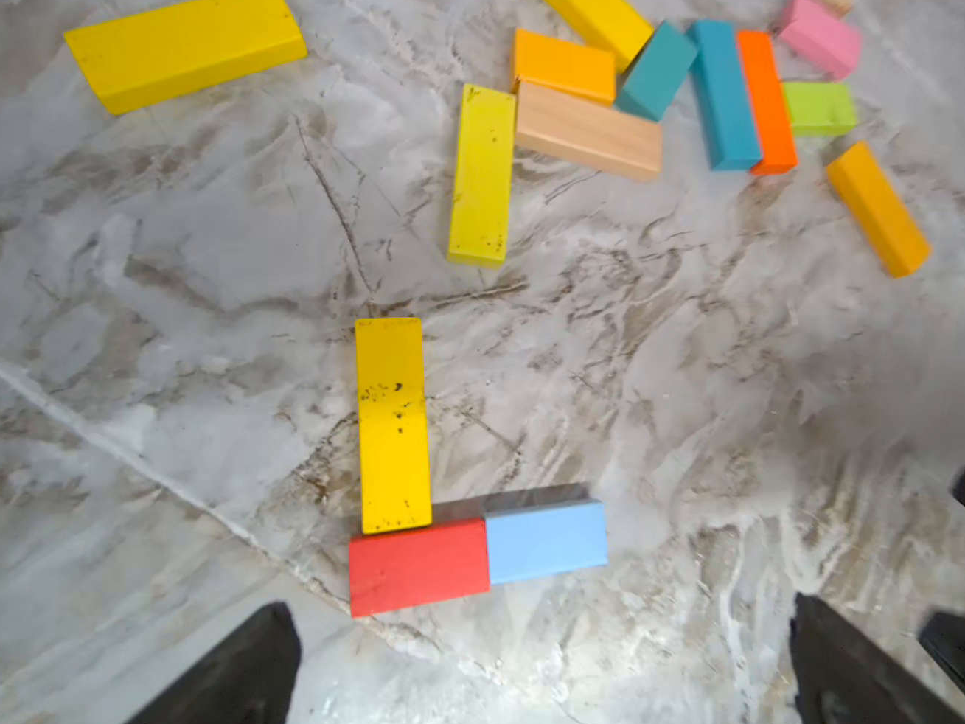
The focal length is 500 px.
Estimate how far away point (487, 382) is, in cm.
25.5
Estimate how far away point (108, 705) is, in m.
0.192
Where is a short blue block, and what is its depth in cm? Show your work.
Pixel: (548, 540)
Edge pixels: (487, 549), (606, 533)
Size in the image = √((606 − 487)² + (549 − 533)²) = 120 px
True size ≈ 5.9 cm
Depth = focal length × true size ÷ size in the image = 500 × 5.9 ÷ 120 = 24.6 cm
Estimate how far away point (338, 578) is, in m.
0.221
